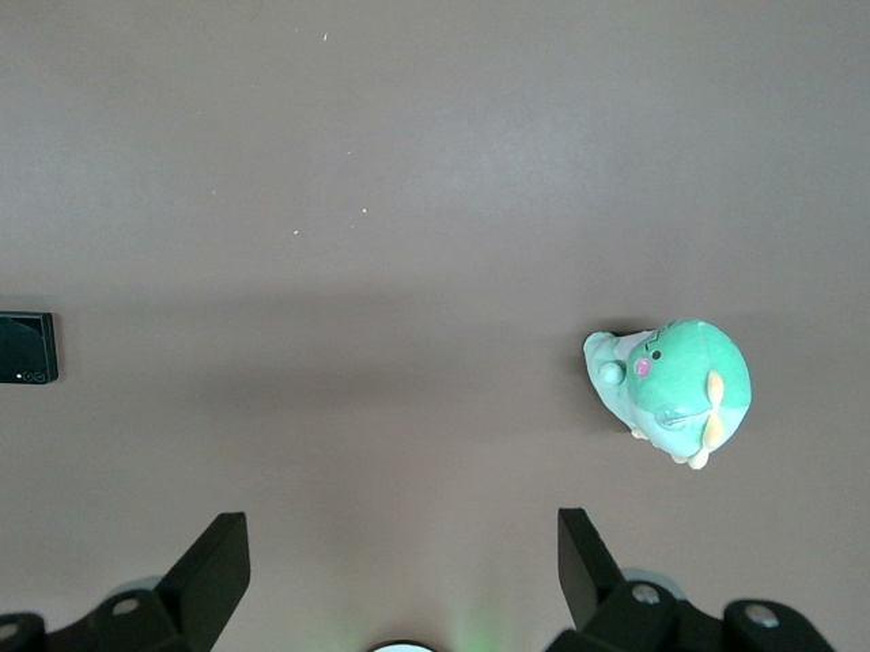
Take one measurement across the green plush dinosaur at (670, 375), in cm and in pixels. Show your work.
True size ≈ 14.2 cm
Opposite edges: (629, 334), (731, 436)
Size in the image = √((731 − 629)² + (436 − 334)²) = 144 px
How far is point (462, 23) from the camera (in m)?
0.543
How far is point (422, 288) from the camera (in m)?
0.600
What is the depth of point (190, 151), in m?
0.569
